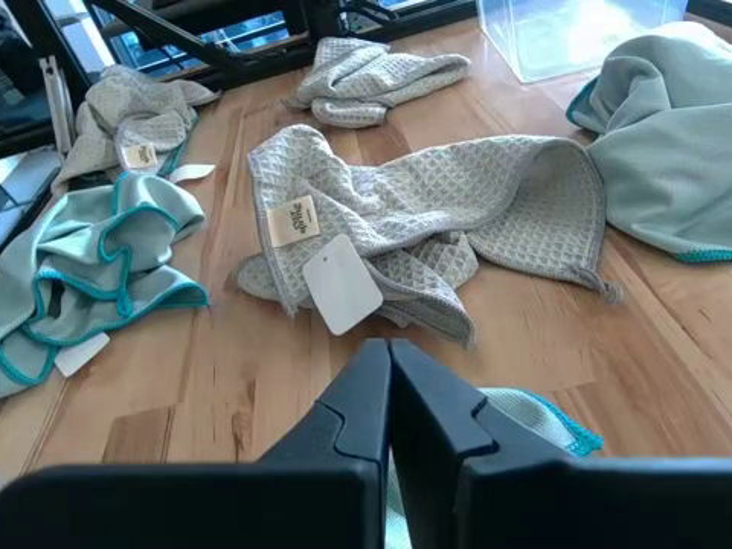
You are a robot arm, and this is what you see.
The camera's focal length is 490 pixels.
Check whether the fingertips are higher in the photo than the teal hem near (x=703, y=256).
no
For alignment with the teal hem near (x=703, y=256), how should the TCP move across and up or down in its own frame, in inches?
right 7.0 inches, down 1.0 inches
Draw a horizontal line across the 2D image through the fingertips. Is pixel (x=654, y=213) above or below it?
above
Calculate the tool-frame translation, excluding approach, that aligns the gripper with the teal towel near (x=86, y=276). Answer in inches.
left 7.8 inches, down 2.7 inches
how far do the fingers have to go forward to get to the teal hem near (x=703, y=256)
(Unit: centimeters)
15.1 centimeters
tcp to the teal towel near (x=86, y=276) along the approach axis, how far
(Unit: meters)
0.235 meters
